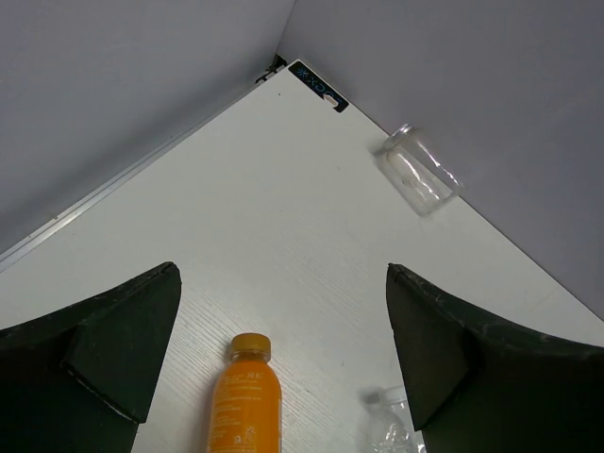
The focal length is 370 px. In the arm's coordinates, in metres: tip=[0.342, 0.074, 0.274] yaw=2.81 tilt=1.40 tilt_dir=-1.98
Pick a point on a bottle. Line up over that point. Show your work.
Bottle: at (246, 400)
Going straight down, the gripper lands at: (187, 365)
Error right in the image ~ 0.044 m
Error up in the image ~ -0.033 m
Image right, in the arm's axes = (cos(yaw), sin(yaw)) = (cos(2.81), sin(2.81)) = (-0.946, 0.326)
Image up, in the arm's axes = (-sin(yaw), cos(yaw)) = (-0.326, -0.946)
Move = error right * image right + error up * image up = 0.044 * (-0.946, 0.326) + (-0.033) * (-0.326, -0.946) = (-0.031, 0.046) m
New position = tip + move = (0.342, 0.074) + (-0.031, 0.046) = (0.311, 0.120) m
Distance to move = sqrt((-0.031)**2 + 0.046**2) = 0.055 m
Already lined up (within 0.02 m)? 0.055 >= 0.02, so no
